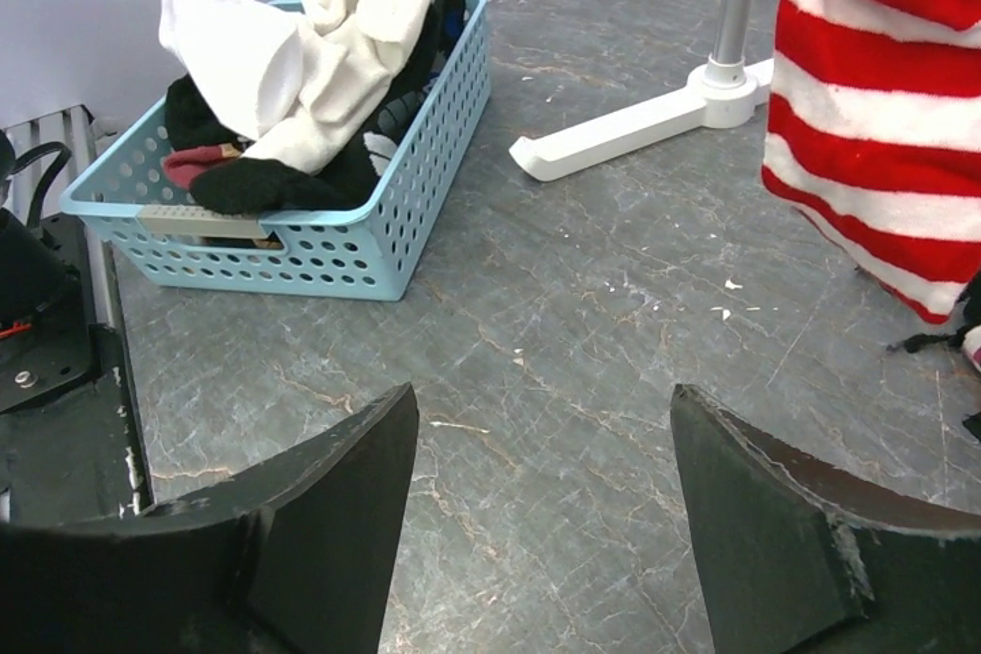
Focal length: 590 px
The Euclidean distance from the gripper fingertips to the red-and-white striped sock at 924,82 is 5.8 in.
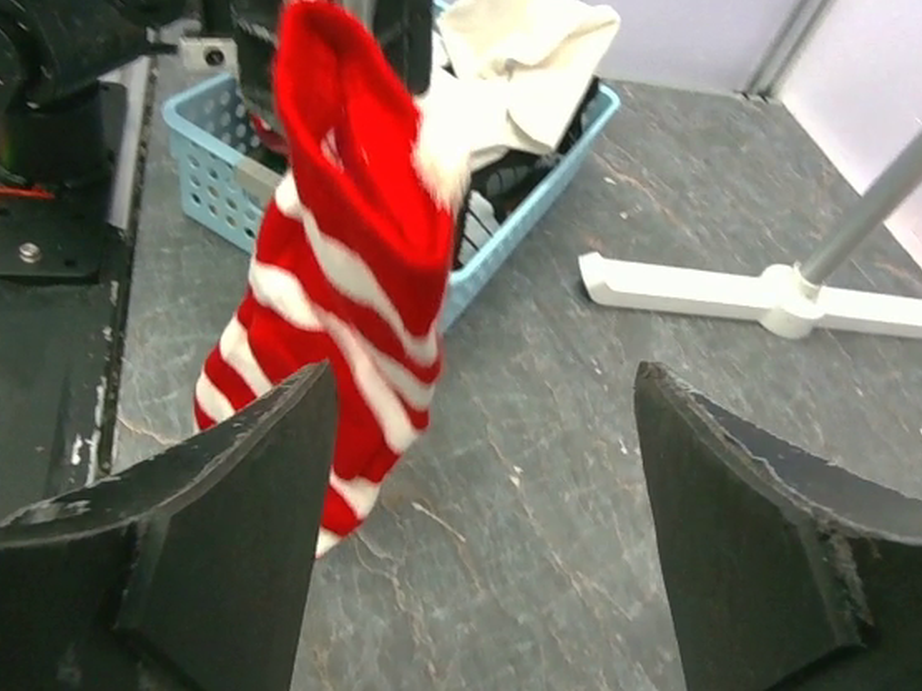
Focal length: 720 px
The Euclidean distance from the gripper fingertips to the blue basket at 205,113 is 14.6 in.
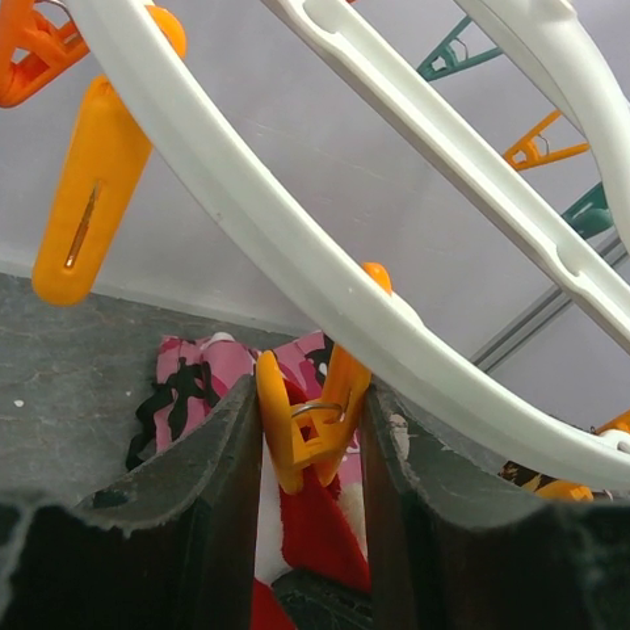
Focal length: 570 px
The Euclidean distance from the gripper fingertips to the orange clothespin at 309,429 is 0.8 in.
